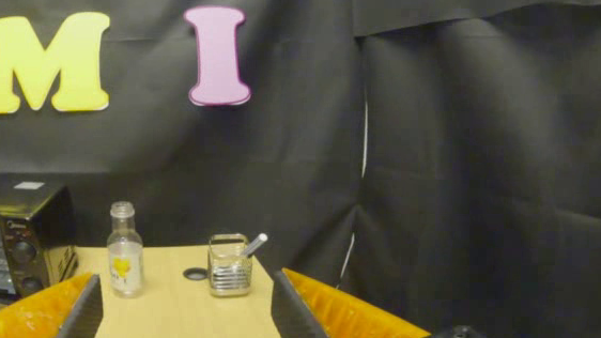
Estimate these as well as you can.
Find the real distance, not the image one, between pixel (297, 111) and pixel (138, 52).
[A] 70 centimeters
[B] 31 centimeters
[C] 46 centimeters
[D] 105 centimeters
-> C
Find the real distance, not the image one, between pixel (299, 4) and pixel (446, 118).
[A] 183 centimeters
[B] 29 centimeters
[C] 99 centimeters
[D] 54 centimeters
-> D
Find the real distance, not the image one, between pixel (348, 122) and pixel (82, 5).
[A] 38 centimeters
[B] 18 centimeters
[C] 81 centimeters
-> C
From where the camera stands, is pixel (297, 111) or pixel (446, 118) closer?
[A] pixel (446, 118)
[B] pixel (297, 111)
-> A
pixel (348, 122) further than 40 centimeters from cam
[A] No
[B] Yes
-> B
What's the z-distance of pixel (460, 54) from the camera?
[A] 25 centimeters
[B] 41 centimeters
[C] 69 centimeters
-> C
i need the depth for pixel (138, 52)
[A] 75 centimeters
[B] 40 centimeters
[C] 21 centimeters
[D] 11 centimeters
-> A
